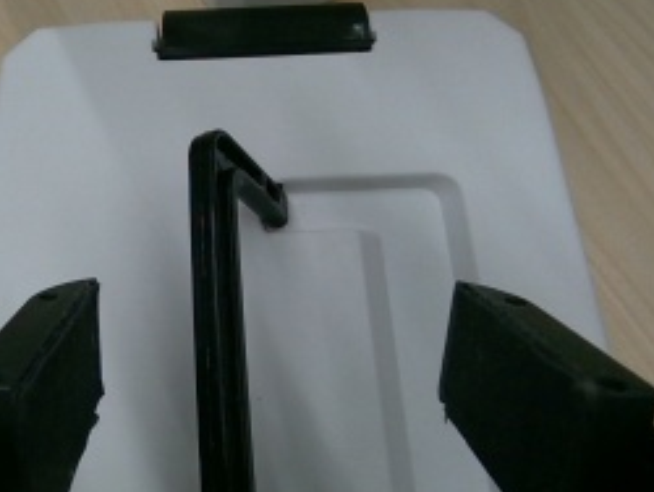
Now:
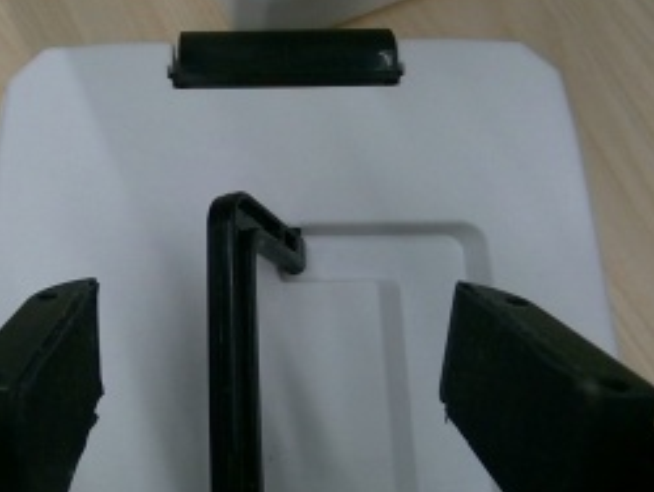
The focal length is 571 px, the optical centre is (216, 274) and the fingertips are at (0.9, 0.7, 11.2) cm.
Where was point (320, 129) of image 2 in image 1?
[299, 94]
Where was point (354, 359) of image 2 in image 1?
[339, 307]
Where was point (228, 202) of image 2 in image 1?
[207, 139]
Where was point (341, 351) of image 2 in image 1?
[326, 299]
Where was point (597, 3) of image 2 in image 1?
out of view
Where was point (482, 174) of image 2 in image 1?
[455, 130]
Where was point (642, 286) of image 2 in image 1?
[618, 241]
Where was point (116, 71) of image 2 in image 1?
[103, 48]
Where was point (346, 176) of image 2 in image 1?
[325, 136]
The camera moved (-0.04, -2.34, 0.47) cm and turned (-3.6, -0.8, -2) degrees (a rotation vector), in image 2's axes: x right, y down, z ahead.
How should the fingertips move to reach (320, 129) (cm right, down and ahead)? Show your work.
Same point in image 1: (299, 94)
Lens distortion: small
Without the rotation = (299, 94) rotated by (3.6, 0.8, 2) degrees = (316, 57)
Parallax in y = 57 − 129 = -72 px
Pixels from centre = 57 − 274 = -217 px
Depth = (focal length × move down − pixels from centre × move ahead) ÷ parallax = (571 × (-2.34) − (-217) × 0.47) ÷ (-72) = (-1336.14 − (-101.99)) ÷ (-72) = -1234.15 ÷ (-72) = 17.1 cm
Right of the camera = (x − centre x) × depth ÷ focal length = (320 − 216) × 17.1 ÷ 571 = 3.1 cm
Down from the camera = (y − centre y) × depth ÷ focal length = (129 − 274) × 17.1 ÷ 571 = -4.3 cm
From the fingertips = (right, down, depth) − fingertips = (3.1, -4.3, 17.1) − (0.9, 0.7, 11.2) = (2.2, -5.0, 5.9) cm
Is that point where the fingertips would close? no
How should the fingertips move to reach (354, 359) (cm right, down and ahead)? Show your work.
Same point in image 1: (339, 307)
Lens distortion: small
Without the rotation = (339, 307) rotated by (3.6, 0.8, 2) degrees = (347, 276)
Parallax in y = 276 − 359 = -83 px
Pixels from centre = 276 − 274 = 2 px
Depth = (focal length × move down − pixels from centre × move ahead) ÷ parallax = (571 × (-2.34) − 2 × 0.47) ÷ (-83) = (-1336.14 − 0.94) ÷ (-83) = -1337.08 ÷ (-83) = 16.1 cm
Right of the camera = (x − centre x) × depth ÷ focal length = (354 − 216) × 16.1 ÷ 571 = 3.9 cm
Down from the camera = (y − centre y) × depth ÷ focal length = (359 − 274) × 16.1 ÷ 571 = 2.4 cm
From the fingertips = (right, down, depth) − fingertips = (3.9, 2.4, 16.1) − (0.9, 0.7, 11.2) = (3.0, 1.7, 4.9) cm
Is that point where the fingertips would close? no
